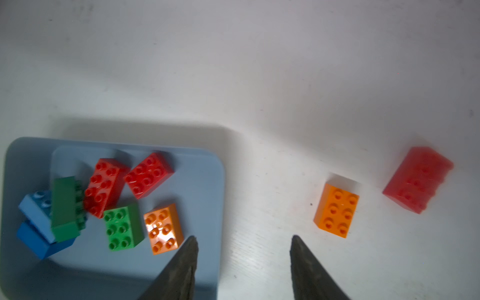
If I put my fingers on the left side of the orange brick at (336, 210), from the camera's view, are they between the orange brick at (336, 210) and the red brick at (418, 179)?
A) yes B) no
B) no
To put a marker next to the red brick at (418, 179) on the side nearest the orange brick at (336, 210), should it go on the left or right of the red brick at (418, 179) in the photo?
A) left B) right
A) left
